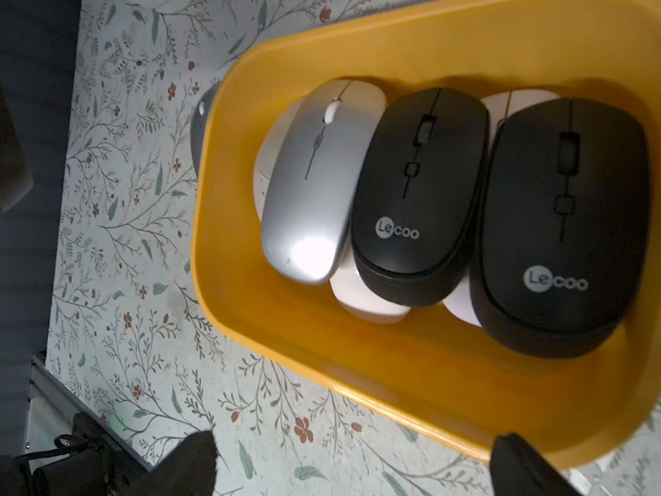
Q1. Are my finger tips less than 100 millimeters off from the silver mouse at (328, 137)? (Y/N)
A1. N

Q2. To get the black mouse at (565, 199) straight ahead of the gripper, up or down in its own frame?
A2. In the tool frame, pointing straight at the black mouse at (565, 199) requires the gripper to move up.

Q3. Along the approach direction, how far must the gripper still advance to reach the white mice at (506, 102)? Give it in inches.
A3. About 4.5 inches, forward only.

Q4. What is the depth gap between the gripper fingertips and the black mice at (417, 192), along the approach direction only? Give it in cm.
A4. About 8.8 centimeters.

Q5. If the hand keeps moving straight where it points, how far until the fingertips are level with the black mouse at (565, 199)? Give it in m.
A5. 0.062 meters ahead.

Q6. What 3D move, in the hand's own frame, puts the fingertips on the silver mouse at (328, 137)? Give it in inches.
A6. You'd move 0.7 inches left, 2.3 inches up and 4.9 inches forward.

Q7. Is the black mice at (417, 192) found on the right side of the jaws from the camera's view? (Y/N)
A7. Y

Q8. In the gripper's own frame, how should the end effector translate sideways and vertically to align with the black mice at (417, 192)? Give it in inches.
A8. The sideways and vertical offset from the gripper's axis to the black mice at (417, 192) is 1.0 inches right and 1.6 inches up.

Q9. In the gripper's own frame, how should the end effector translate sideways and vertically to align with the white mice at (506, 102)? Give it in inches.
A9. The alignment correction needed for the white mice at (506, 102) in the tool frame is 2.7 inches right and 2.9 inches up.

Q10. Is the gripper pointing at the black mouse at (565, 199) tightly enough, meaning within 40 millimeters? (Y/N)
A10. N

